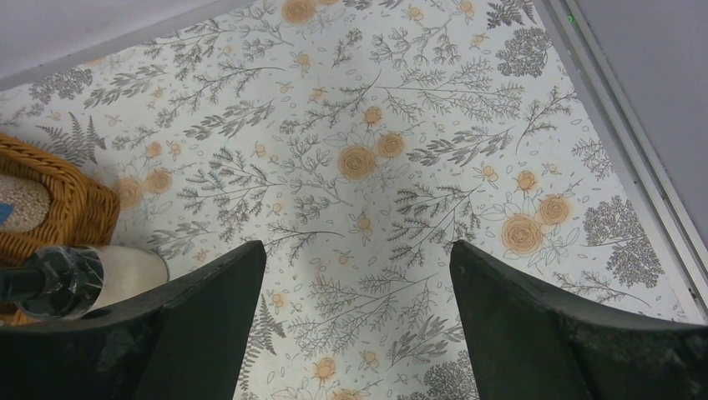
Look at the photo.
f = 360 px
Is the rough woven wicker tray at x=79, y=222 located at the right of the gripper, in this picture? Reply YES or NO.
NO.
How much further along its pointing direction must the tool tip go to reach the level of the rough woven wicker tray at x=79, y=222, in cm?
~12.3 centimetres.
